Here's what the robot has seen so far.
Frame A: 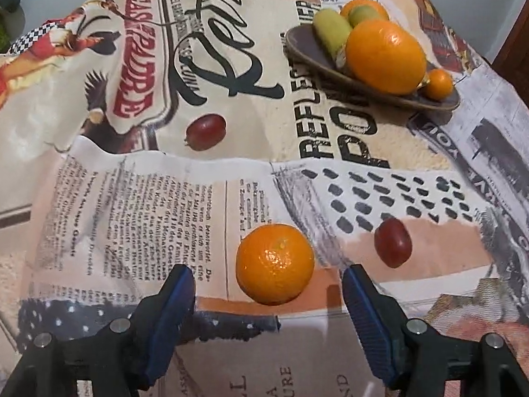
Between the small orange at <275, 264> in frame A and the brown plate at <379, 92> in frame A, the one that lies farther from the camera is the brown plate.
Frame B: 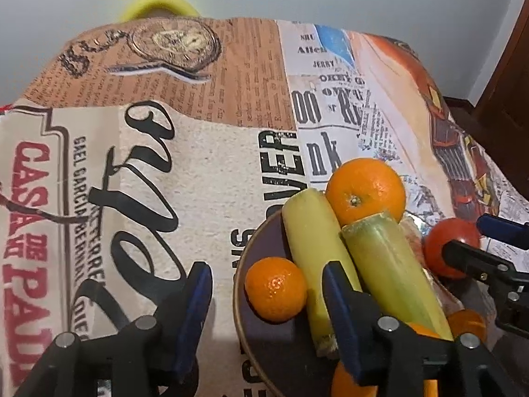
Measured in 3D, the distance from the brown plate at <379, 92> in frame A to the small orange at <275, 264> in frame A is 0.156 m.
